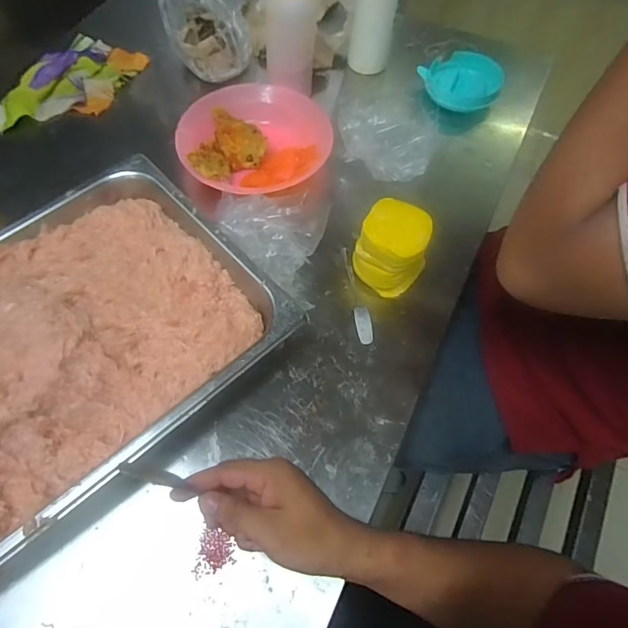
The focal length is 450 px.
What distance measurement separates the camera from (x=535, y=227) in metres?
0.389

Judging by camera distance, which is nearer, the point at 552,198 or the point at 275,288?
the point at 552,198

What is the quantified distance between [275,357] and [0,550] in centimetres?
31.7

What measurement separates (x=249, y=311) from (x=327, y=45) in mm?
512

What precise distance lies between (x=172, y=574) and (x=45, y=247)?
0.396m

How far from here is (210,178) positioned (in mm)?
601

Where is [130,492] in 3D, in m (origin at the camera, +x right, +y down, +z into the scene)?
(-0.189, 0.184, 0.438)

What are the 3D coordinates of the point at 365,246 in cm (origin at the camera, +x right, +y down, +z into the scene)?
(5.8, -7.7, 54.2)

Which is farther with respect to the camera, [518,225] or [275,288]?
[275,288]

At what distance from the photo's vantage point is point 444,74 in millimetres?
773

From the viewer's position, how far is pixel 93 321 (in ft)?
1.573

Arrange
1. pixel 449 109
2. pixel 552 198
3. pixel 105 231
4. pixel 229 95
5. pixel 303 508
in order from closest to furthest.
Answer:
pixel 303 508 → pixel 552 198 → pixel 105 231 → pixel 229 95 → pixel 449 109

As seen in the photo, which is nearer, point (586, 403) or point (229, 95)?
point (586, 403)

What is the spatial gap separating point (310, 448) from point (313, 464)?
0.018 metres

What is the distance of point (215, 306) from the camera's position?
1.666 ft

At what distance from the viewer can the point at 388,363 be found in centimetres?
53.4

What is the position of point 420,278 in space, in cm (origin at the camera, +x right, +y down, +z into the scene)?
(13.4, -4.3, 59.7)

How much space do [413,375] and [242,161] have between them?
383mm

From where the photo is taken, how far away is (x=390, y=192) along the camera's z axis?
0.675 meters

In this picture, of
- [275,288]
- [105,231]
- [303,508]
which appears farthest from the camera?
[105,231]

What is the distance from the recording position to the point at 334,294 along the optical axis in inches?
22.52

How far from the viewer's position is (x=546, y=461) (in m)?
0.614

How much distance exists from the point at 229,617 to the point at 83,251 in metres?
0.431
